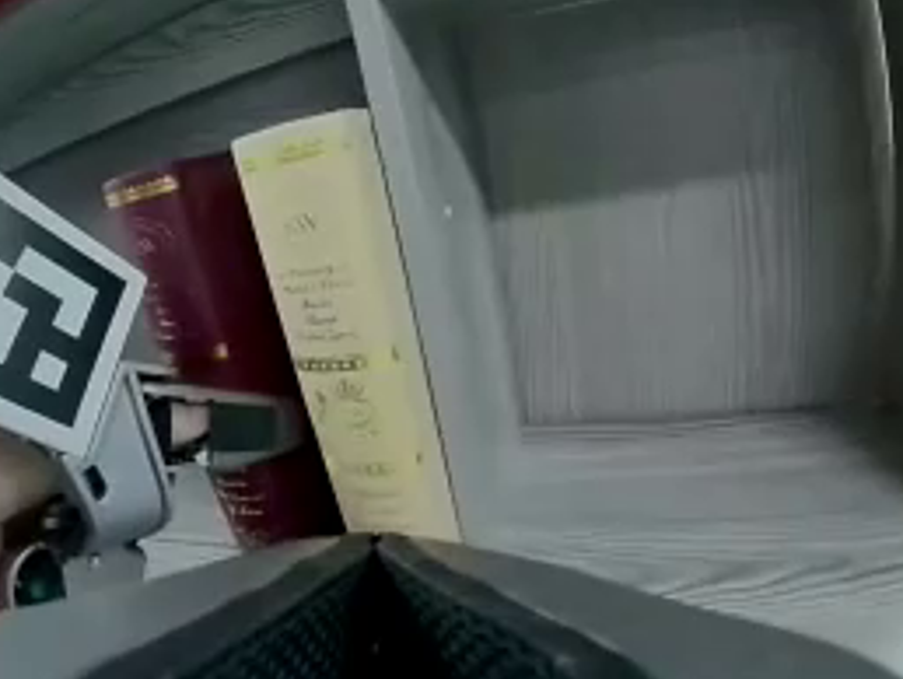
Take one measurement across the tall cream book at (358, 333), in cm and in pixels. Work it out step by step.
Real size ≈ 4.7 cm
Endpoints: (293, 350), (412, 320)
Size in pixels = sqrt((412 - 293)^2 + (350 - 320)^2) = 123 px
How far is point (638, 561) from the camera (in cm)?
21.7
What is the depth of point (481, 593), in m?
0.080
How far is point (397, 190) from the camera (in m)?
0.189
